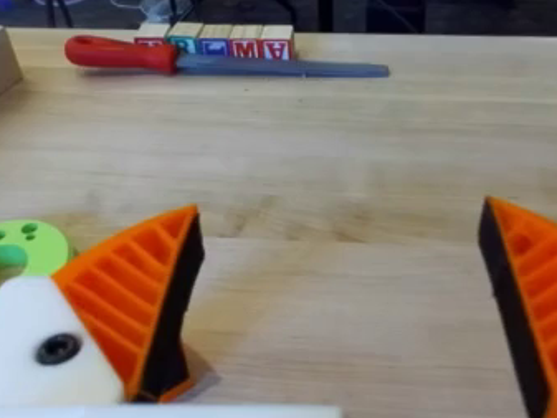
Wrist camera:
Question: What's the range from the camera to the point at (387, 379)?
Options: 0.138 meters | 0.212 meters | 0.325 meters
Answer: 0.325 meters

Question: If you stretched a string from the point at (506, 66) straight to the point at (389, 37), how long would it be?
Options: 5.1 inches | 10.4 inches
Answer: 5.1 inches

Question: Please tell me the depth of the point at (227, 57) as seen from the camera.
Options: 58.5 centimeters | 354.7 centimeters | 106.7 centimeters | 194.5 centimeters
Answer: 58.5 centimeters

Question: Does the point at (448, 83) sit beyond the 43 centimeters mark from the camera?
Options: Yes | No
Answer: Yes

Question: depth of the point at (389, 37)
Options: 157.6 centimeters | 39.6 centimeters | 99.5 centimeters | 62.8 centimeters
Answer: 62.8 centimeters

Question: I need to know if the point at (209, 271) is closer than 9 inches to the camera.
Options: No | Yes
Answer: No

